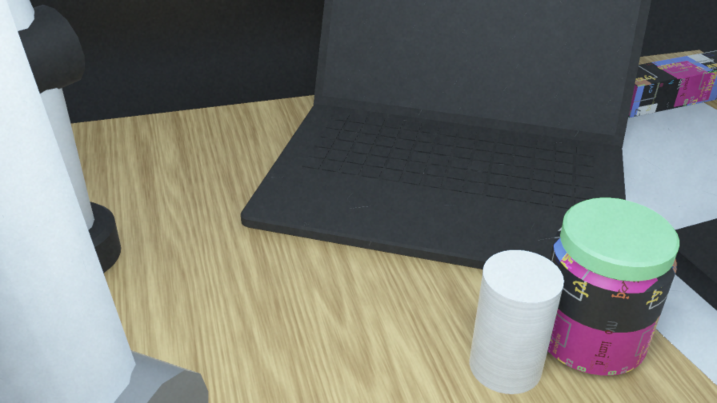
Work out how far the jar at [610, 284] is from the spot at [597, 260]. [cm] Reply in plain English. The estimated distance from the spot at [597, 260] to the jar at [610, 284] is 1.8 centimetres.
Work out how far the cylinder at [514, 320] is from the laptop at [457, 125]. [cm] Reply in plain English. The estimated distance from the laptop at [457, 125] to the cylinder at [514, 320] is 33.8 centimetres.
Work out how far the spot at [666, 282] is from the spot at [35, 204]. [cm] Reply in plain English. The estimated distance from the spot at [35, 204] to the spot at [666, 282] is 36.9 centimetres.
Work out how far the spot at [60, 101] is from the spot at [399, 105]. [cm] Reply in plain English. The estimated distance from the spot at [399, 105] to the spot at [60, 101] is 36.0 centimetres.
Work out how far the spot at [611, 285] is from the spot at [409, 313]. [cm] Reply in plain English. The estimated distance from the spot at [409, 313] to the spot at [611, 285] is 15.3 centimetres.
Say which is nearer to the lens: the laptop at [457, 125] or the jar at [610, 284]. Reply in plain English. Comparing the laptop at [457, 125] and the jar at [610, 284], the smaller distance from the camera belongs to the jar.
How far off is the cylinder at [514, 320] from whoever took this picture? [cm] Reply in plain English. The range from the camera to the cylinder at [514, 320] is 43.3 centimetres.
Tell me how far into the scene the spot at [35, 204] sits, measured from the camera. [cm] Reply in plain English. The camera is separated from the spot at [35, 204] by 21.3 centimetres.
